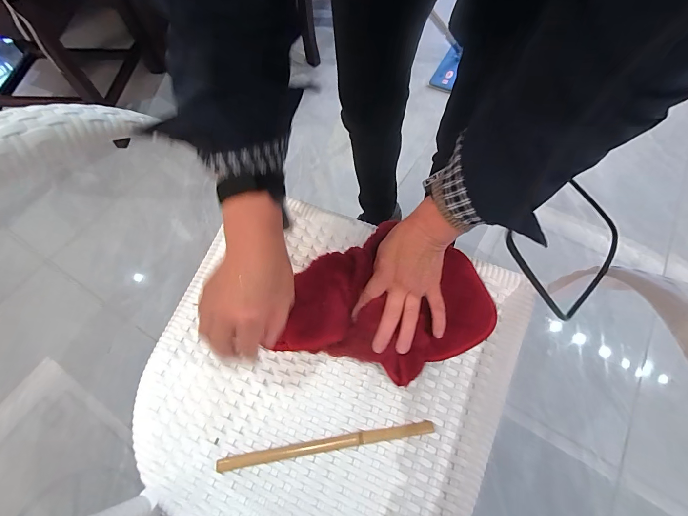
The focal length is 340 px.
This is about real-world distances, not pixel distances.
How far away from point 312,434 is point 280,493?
0.221 feet

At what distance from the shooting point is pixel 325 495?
381mm

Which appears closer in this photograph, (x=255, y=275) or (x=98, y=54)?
(x=255, y=275)

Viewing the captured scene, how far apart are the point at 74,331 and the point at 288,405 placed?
0.806 meters

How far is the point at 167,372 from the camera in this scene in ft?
1.438

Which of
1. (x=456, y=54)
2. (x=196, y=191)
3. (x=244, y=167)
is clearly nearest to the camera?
(x=244, y=167)

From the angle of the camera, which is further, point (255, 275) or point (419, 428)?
point (419, 428)

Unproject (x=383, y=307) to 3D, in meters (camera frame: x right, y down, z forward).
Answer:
(0.047, 0.059, 0.407)

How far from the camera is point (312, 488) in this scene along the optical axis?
38.4 centimetres

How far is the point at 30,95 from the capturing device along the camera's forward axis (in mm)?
1321

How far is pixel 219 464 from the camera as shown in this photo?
393 millimetres

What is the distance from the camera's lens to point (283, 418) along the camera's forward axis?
0.416 meters

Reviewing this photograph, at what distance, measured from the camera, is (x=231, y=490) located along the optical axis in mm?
384

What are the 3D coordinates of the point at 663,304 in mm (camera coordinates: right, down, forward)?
(235, 34, 250)

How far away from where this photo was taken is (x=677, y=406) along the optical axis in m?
0.802

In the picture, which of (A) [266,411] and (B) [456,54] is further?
(B) [456,54]

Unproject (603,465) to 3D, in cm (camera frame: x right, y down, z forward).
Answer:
(54.6, 43.7, 71.7)

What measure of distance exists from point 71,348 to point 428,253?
950mm

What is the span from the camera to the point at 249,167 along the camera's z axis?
0.305 m

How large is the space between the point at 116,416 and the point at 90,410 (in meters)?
0.082

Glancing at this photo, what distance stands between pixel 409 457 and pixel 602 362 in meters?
0.683

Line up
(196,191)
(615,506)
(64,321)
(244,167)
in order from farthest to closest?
(196,191) → (64,321) → (615,506) → (244,167)

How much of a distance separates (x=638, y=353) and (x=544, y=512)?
1.415ft
